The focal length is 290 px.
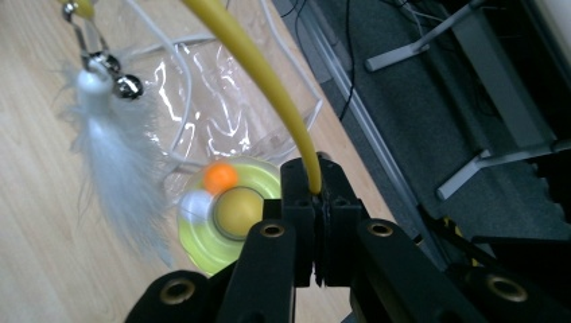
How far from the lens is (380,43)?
1.615 metres

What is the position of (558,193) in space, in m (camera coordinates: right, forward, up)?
(1.797, 1.913, -0.210)

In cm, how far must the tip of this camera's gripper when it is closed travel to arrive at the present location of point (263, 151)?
40.0

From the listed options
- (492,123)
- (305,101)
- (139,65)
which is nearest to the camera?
(139,65)

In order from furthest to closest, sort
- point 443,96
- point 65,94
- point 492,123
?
point 492,123 > point 443,96 > point 65,94

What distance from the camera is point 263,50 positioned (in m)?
0.554

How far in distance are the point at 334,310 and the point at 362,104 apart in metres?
1.162

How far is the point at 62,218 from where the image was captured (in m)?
0.384

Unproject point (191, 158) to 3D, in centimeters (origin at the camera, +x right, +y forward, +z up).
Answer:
(-14.7, 46.2, 0.5)

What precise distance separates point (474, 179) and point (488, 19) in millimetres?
845

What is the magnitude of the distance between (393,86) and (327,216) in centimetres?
166.5

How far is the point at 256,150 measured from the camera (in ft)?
1.657

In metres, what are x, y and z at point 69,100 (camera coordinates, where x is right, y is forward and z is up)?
(-0.308, 0.415, 0.087)

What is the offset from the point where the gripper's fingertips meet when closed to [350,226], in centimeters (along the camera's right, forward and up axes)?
(0.9, -3.3, -1.1)

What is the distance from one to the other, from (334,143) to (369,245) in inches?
20.34

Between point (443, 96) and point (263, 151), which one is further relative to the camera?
point (443, 96)

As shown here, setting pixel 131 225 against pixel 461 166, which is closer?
pixel 131 225

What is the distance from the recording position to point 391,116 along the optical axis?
60.36 inches

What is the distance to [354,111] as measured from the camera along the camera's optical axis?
4.773 feet

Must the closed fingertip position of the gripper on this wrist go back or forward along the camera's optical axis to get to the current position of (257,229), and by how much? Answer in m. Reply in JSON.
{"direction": "back", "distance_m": 0.040}

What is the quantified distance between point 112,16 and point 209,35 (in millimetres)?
150

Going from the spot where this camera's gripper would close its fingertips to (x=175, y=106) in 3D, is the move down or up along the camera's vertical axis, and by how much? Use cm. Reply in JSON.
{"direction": "up", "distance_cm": 9.4}

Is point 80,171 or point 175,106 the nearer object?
point 80,171

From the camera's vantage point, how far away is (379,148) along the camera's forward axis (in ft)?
4.792

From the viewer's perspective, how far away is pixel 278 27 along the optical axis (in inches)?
22.78

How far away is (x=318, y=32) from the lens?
147.2cm

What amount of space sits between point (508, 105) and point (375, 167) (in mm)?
738
